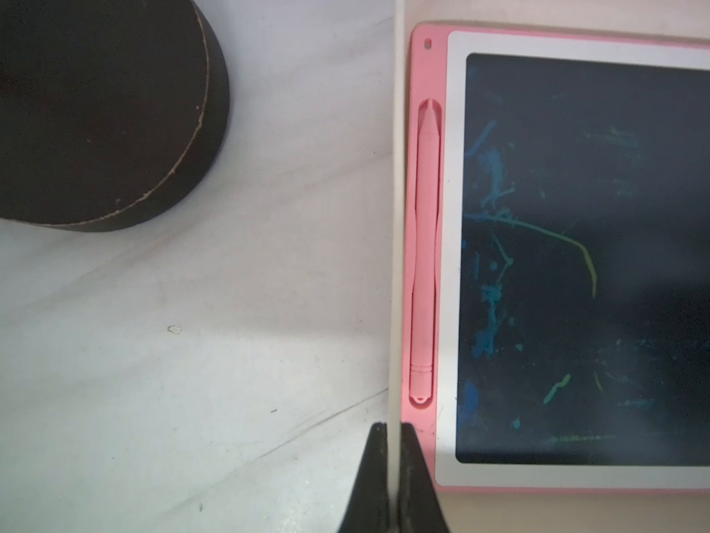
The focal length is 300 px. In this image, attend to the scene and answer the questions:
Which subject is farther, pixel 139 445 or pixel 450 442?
pixel 139 445

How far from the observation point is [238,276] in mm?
147

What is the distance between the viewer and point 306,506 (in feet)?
0.468

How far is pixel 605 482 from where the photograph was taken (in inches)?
4.47

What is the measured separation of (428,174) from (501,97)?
0.045 metres

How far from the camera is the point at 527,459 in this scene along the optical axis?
0.115 metres

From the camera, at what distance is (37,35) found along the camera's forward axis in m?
0.134

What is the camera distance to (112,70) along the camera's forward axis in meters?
0.132

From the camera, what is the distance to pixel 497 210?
11.8 cm

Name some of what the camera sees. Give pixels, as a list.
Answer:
- cream-white plastic storage box (397, 207)

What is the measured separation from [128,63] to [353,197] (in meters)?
0.102

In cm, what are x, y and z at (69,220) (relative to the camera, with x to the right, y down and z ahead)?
(-11.2, -1.7, 13.2)

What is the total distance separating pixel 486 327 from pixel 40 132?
0.192 metres

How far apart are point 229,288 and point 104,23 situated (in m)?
0.111

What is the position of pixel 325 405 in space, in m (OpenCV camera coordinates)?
(-0.013, 0.061, 0.143)

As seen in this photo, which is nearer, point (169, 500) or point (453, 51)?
point (453, 51)

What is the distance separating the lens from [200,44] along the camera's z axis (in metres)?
0.129
